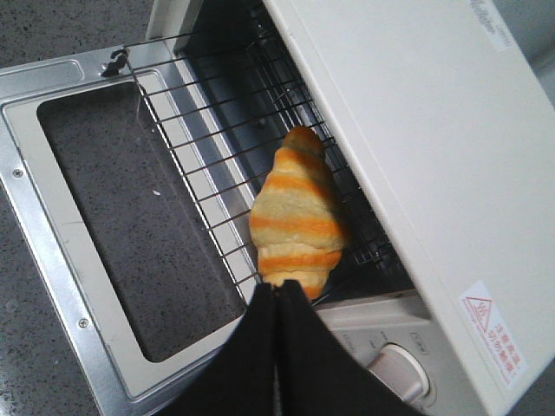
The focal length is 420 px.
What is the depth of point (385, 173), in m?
0.246
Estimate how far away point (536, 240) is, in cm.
28.8
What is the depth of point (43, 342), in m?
0.309
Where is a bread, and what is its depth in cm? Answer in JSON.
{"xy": [297, 224], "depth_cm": 30.1}
